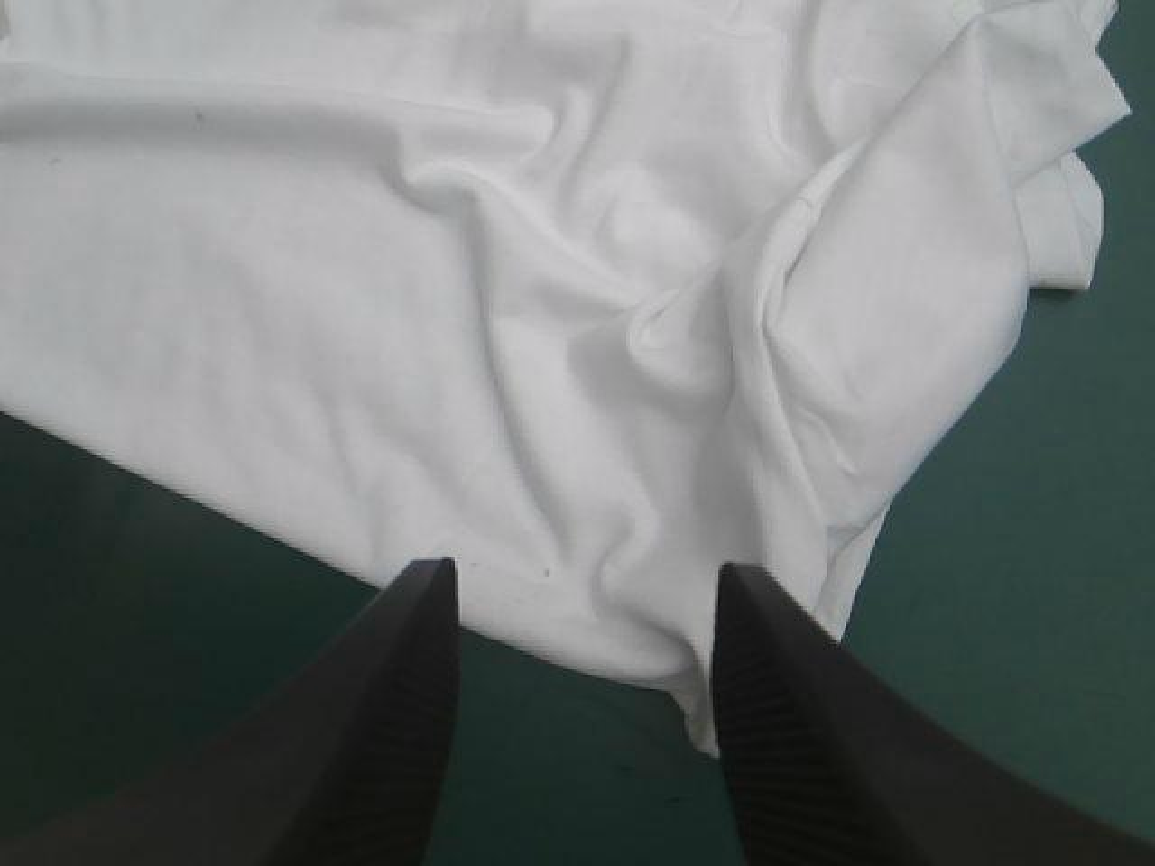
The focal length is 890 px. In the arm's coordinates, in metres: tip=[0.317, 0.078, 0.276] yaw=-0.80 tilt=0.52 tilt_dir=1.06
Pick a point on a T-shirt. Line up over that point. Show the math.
T-shirt: pixel (722, 363)
Where the gripper would land: (662, 558)
Error right in the picture ≈ 0.020 m
Error up in the picture ≈ 0.064 m
Picture right, in the arm's axes = (cos(yaw), sin(yaw)) = (cos(-0.80), sin(-0.80)) = (0.697, -0.717)
Picture up, in the arm's axes = (-sin(yaw), cos(yaw)) = (0.717, 0.697)
Move = error right * picture right + error up * picture up = 0.020 * (0.697, -0.717) + 0.064 * (0.717, 0.697) = (0.060, 0.030) m
Goal = tip + move = (0.317, 0.078) + (0.060, 0.030) = (0.377, 0.108) m
Length of the move = sqrt(0.060^2 + 0.030^2) = 0.067 m
Lined up before the move (within 0.02 m)? 0.067 >= 0.02, so no
